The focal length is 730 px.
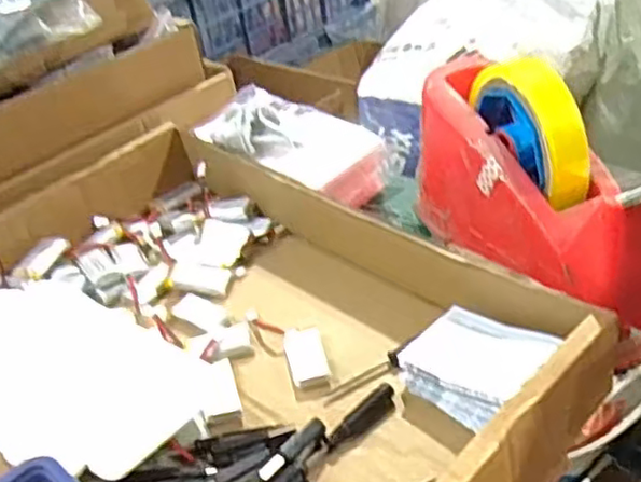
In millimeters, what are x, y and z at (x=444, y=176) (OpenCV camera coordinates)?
(79, -41, 463)

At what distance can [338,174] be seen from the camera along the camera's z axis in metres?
0.521

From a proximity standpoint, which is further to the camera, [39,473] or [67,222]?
[67,222]

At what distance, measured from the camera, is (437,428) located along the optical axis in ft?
1.223

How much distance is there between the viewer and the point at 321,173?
1.710ft

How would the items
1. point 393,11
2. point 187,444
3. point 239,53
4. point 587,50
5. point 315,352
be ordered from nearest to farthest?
point 187,444
point 315,352
point 587,50
point 239,53
point 393,11

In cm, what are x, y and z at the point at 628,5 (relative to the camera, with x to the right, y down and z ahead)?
(50.2, -38.3, 118.2)

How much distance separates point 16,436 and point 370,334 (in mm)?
197

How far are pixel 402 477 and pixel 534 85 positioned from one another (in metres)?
0.218

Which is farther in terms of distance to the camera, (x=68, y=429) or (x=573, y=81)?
(x=573, y=81)

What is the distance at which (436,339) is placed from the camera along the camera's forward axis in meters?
0.395

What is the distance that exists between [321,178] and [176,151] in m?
0.131

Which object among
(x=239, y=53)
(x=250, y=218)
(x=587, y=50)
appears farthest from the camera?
(x=239, y=53)

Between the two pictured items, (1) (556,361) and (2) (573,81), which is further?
(2) (573,81)

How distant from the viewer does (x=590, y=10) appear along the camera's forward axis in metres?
1.179

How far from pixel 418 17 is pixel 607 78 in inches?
13.66

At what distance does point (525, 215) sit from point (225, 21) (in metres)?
1.238

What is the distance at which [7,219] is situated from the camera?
504mm

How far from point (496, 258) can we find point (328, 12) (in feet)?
4.589

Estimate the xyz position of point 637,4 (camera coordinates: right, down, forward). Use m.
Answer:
(0.515, -0.384, 1.179)

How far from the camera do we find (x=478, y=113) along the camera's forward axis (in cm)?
44.0

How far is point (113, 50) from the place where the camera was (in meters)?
0.598

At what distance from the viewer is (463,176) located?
439 millimetres
